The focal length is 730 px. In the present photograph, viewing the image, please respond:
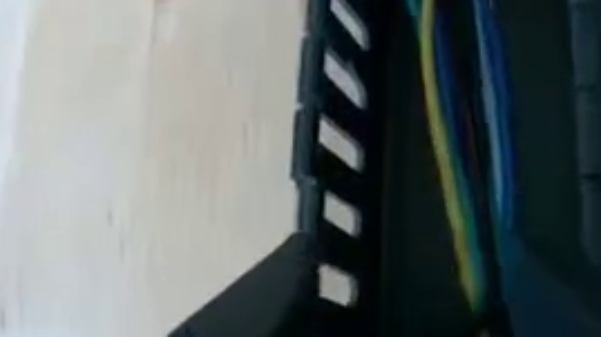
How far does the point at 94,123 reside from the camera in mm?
205

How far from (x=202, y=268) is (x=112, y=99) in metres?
0.057

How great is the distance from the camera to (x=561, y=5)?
5.90 inches

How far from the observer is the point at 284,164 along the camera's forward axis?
0.179 m

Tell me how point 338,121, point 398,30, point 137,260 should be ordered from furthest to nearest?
point 137,260
point 398,30
point 338,121

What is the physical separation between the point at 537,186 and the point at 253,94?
0.078 meters

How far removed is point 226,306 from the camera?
0.079 m

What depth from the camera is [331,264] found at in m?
0.132

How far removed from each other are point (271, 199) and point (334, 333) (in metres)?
0.055

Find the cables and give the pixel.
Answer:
(430,23)

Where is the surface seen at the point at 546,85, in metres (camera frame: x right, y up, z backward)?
(0.051, 0.017, -0.147)

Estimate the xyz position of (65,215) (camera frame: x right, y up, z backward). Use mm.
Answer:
(-63, -13, -203)

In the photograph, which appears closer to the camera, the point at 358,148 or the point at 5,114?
the point at 358,148

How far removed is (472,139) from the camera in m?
0.146

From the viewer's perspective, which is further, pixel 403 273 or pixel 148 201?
pixel 148 201

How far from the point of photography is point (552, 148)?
143 millimetres

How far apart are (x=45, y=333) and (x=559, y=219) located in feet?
0.443

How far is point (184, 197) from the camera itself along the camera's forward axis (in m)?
0.189
